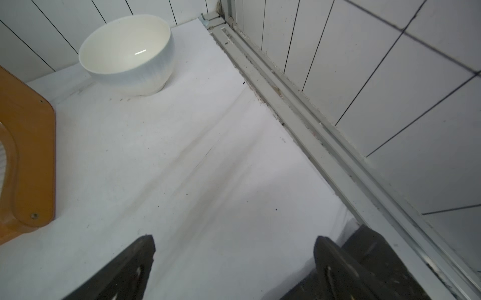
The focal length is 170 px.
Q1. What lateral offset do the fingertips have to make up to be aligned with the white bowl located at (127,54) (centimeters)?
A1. Roughly 17.0 centimeters to the left.

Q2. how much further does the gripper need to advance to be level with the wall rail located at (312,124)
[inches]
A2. That'd be 6.3 inches.

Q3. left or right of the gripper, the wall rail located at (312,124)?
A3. My answer: right.

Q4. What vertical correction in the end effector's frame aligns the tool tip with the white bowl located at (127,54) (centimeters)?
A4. It's 9.5 centimeters up in the gripper's frame.

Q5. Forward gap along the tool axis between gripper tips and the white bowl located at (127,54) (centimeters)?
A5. Still 23.1 centimeters.

